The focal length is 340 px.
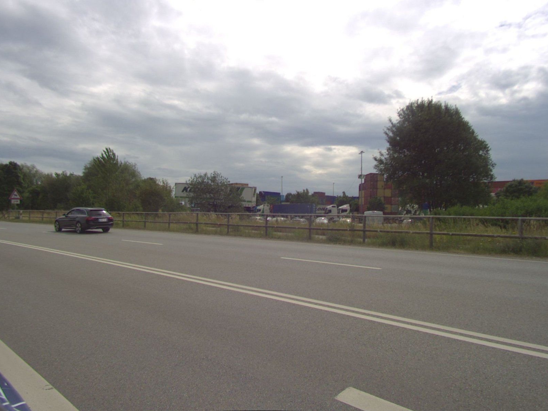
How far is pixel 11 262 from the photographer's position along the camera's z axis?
919cm

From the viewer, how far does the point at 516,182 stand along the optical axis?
54603 mm

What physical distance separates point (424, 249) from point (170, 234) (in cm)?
1296

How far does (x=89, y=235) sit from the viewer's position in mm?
18631

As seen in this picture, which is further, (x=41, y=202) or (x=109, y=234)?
(x=41, y=202)

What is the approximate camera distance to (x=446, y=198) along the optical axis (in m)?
31.3

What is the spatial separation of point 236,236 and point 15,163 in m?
52.9

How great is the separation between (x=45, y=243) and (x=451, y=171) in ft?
102

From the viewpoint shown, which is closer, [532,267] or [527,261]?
[532,267]

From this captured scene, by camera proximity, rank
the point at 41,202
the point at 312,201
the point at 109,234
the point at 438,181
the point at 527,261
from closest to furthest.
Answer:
the point at 527,261 → the point at 109,234 → the point at 438,181 → the point at 41,202 → the point at 312,201

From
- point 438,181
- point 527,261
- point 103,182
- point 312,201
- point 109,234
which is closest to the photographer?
point 527,261

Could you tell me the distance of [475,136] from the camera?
3458 cm

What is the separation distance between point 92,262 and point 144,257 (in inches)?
55.2

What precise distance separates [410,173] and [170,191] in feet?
82.7

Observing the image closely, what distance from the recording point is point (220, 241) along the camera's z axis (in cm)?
1477

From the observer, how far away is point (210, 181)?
3523 cm

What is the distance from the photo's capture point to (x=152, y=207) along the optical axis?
115 feet

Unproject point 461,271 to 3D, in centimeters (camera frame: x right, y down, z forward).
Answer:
(418, 143, 780)

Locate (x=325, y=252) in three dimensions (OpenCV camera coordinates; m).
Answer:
(1.66, 1.48, 11.15)

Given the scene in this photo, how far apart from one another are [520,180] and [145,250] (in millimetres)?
60692

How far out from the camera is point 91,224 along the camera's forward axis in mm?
18580

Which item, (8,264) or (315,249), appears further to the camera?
(315,249)

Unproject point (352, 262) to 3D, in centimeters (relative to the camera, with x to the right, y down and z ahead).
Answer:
(208, 148, 920)
